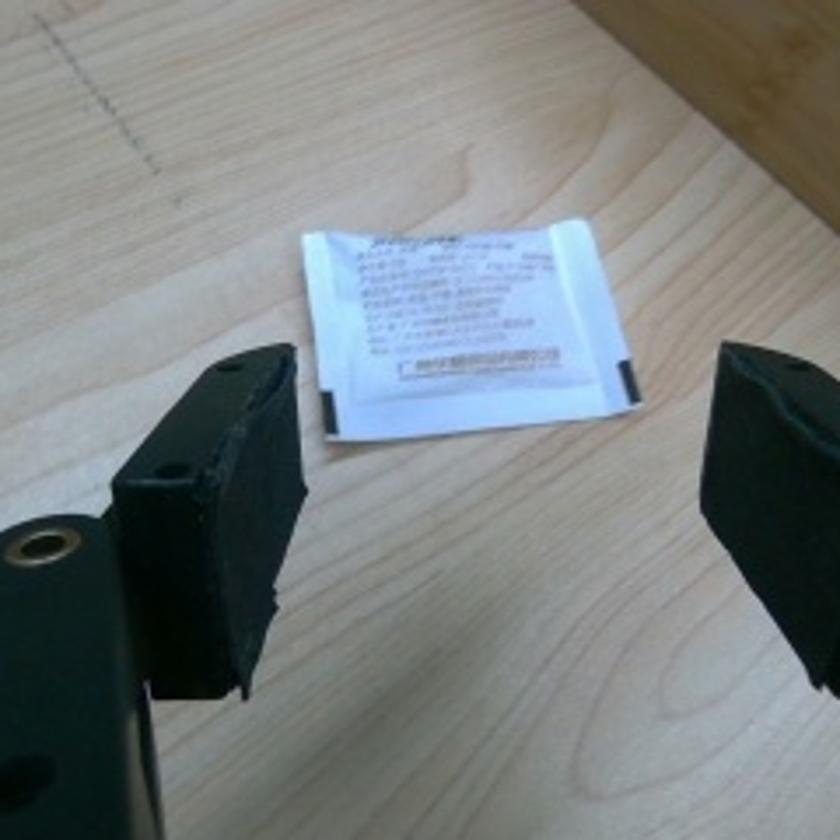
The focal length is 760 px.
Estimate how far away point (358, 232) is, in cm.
17.6
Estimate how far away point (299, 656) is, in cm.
13.2
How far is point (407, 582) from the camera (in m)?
0.141
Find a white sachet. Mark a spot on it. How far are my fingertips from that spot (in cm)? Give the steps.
Where the fingertips would meet: at (523, 433), depth ≈ 11.2 cm
White sachet: at (467, 327), depth ≈ 16.8 cm
Ahead = object depth − fingertip depth = 16.8 − 11.2 = 5.6 cm
Right of the fingertips ≈ -0.7 cm
Down from the fingertips ≈ -2.3 cm
Straight-line distance = √(ahead² + right² + down²) = √(5.6² + (-0.7)² + (-2.3)²) = 6.1 cm
